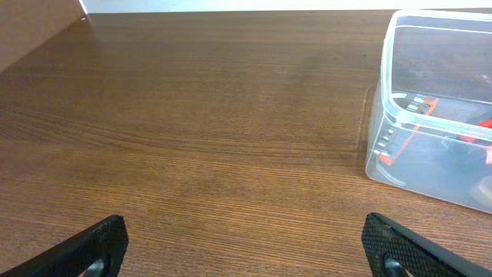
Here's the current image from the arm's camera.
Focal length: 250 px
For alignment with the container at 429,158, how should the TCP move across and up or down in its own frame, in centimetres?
14.4 right and 2.7 down
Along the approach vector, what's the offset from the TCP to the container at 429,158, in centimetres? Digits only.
9.8
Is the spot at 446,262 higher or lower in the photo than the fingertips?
lower
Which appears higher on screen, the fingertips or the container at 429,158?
the container at 429,158
